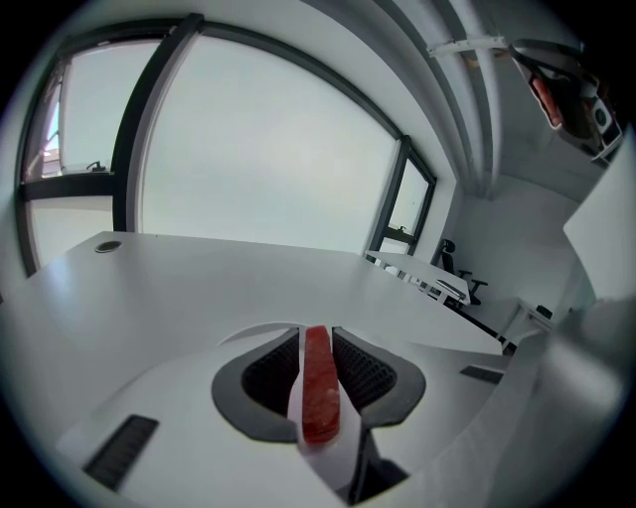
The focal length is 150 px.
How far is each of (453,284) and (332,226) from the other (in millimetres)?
866

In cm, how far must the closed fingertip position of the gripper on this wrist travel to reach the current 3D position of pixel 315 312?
13.0

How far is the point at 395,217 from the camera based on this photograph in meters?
1.389

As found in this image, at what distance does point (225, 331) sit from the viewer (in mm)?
148

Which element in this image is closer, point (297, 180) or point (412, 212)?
point (297, 180)

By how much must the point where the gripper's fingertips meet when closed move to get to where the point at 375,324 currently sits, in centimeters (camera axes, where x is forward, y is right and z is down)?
(12.8, 8.8, 6.8)

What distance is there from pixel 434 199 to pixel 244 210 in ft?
6.852

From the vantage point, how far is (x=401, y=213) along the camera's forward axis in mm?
1435

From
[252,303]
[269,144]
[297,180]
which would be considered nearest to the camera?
[252,303]

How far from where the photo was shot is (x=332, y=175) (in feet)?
2.941

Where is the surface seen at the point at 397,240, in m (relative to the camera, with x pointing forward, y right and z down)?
(1.573, 0.882, -0.165)

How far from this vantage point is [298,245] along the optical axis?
981 millimetres

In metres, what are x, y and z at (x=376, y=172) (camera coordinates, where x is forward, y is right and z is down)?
(1.082, 0.457, -0.674)

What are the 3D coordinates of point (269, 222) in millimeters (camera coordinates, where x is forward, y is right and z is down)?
(812, -280, -183)

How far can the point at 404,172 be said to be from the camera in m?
1.198

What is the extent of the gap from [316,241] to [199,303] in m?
0.909

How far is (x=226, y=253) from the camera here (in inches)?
12.33

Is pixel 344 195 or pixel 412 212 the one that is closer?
pixel 344 195

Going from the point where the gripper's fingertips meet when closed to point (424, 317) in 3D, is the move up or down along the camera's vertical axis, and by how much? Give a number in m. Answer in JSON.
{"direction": "down", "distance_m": 0.093}

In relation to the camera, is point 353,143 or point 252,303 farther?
point 353,143

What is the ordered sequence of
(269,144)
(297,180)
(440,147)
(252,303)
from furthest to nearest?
(440,147) > (297,180) > (269,144) > (252,303)

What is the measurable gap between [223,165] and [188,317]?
71.6 cm

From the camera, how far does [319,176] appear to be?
853 millimetres

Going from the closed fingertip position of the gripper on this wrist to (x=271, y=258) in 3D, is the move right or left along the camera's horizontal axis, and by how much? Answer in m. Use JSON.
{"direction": "left", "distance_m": 0.128}

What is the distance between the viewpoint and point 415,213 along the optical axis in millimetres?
1624

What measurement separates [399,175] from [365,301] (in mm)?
1270

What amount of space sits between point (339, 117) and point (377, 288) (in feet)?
3.345
